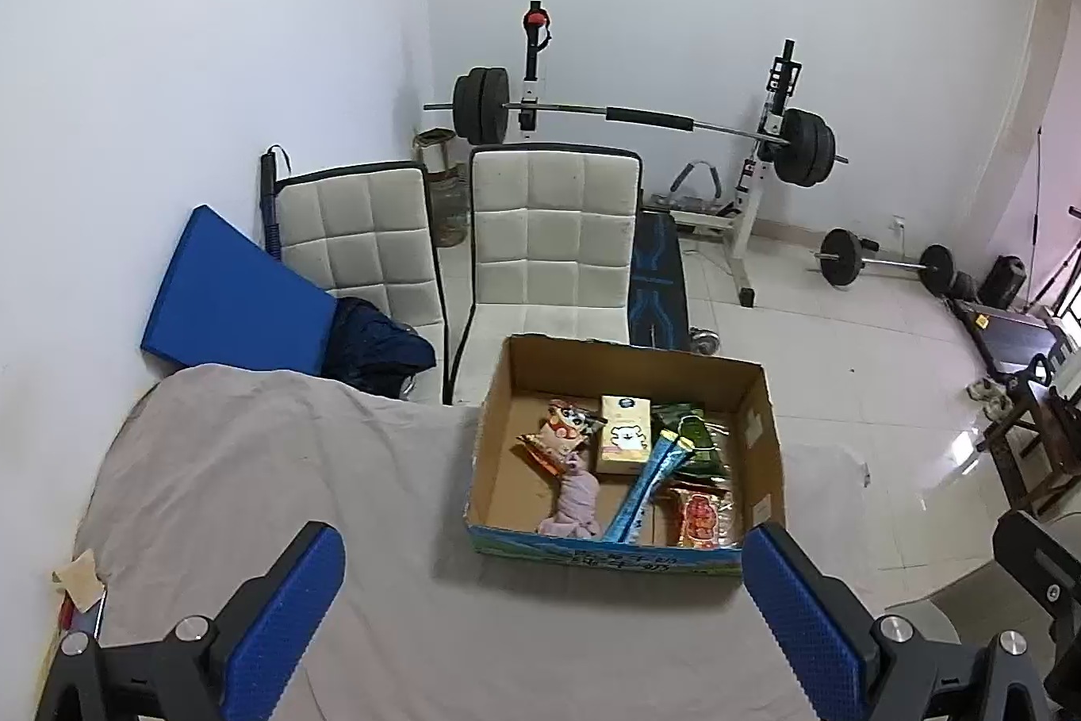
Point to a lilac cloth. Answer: (575, 502)
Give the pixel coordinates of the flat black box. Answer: I don't see any flat black box in this image.
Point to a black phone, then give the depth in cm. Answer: I can't answer that: there isn't a black phone in the photo.
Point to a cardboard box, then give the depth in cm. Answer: (768, 446), 50.8 cm
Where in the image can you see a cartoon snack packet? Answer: (561, 435)
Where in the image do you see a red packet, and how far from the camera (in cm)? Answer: (700, 518), 51.9 cm
